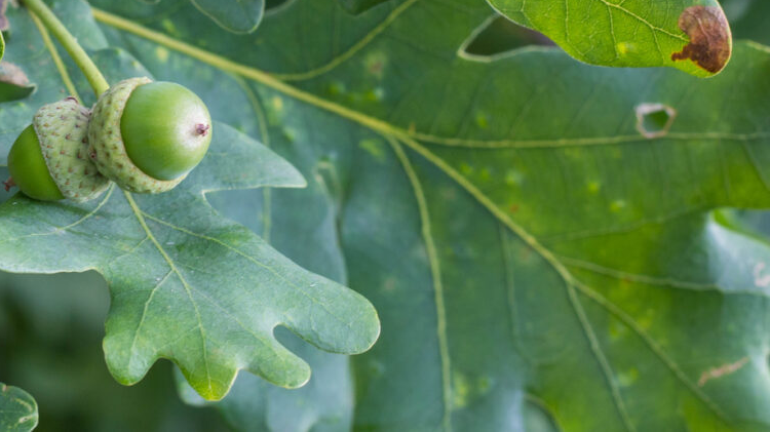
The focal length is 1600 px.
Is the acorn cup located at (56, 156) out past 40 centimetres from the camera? Nope.
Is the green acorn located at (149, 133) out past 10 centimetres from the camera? Yep.
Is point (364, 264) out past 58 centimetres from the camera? Nope.
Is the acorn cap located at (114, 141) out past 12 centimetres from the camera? Yep.
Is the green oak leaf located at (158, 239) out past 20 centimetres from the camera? Yep.
